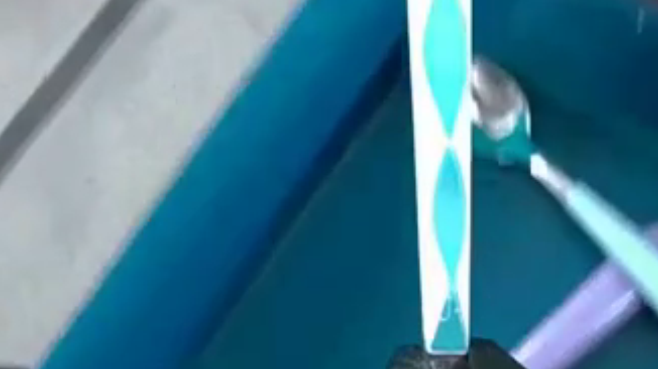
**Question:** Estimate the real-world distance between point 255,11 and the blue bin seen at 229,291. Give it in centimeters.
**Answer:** 124.7 cm.

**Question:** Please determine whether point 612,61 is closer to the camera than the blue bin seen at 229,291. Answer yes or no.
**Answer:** Yes.

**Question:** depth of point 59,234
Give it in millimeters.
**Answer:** 1433 mm.

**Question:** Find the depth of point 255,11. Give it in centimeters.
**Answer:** 142.5 cm.

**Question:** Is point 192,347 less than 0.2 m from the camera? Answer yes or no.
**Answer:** No.

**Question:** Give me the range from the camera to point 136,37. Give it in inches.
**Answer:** 60.0 in.

